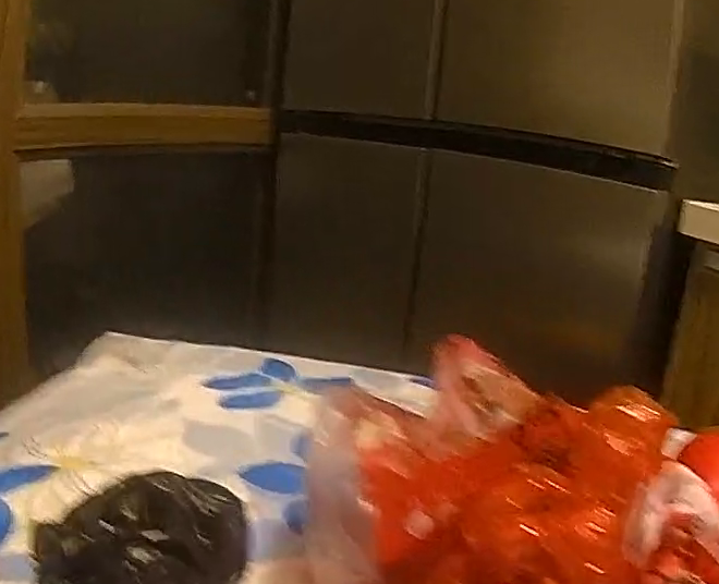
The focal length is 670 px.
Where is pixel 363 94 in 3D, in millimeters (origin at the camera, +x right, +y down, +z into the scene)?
(6, -329, 1082)

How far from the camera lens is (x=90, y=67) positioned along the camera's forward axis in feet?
3.40

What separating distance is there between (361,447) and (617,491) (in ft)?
0.28

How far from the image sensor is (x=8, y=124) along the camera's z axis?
891mm

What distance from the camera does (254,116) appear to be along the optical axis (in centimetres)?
123.9

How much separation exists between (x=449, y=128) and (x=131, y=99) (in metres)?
0.56

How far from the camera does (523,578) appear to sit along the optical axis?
0.615ft

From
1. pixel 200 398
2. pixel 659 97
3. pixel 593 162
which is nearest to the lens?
pixel 200 398

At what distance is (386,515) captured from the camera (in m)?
0.20

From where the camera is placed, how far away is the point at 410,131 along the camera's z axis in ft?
3.38

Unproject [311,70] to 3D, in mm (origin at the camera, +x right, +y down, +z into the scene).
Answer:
(-85, -398, 1155)

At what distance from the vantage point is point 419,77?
3.285ft

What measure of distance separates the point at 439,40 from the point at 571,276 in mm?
403

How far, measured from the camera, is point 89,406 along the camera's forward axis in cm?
40.0

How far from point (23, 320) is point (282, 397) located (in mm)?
729

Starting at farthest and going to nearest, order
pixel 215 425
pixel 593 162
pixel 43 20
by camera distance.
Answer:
pixel 43 20
pixel 593 162
pixel 215 425

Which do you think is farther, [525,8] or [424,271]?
[424,271]

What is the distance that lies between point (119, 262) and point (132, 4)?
18.44 inches

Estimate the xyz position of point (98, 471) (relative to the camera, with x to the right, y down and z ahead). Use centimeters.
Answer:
(-13.1, 8.5, 31.0)

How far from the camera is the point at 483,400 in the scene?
0.755 ft

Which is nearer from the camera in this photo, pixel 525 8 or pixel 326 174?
pixel 525 8

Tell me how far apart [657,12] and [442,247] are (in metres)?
0.47

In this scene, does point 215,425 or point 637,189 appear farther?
point 637,189
